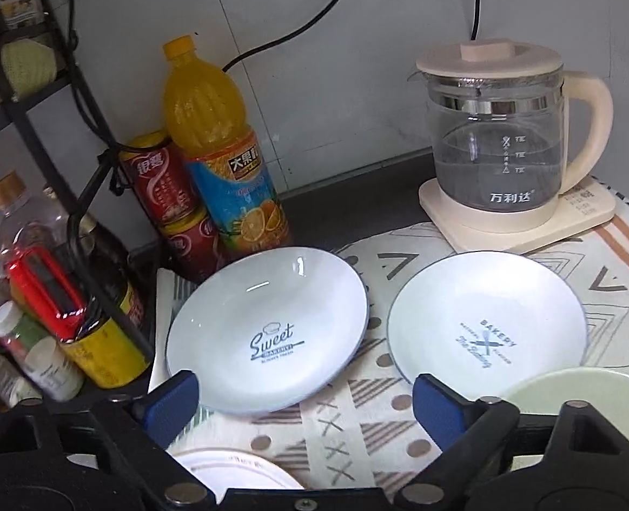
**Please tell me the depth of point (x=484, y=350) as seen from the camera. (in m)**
0.311

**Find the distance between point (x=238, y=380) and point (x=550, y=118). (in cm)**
37.8

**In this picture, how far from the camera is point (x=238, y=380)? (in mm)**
357

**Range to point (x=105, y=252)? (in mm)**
379

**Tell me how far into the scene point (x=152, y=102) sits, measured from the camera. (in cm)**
40.3

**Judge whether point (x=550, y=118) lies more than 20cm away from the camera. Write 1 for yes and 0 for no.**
1

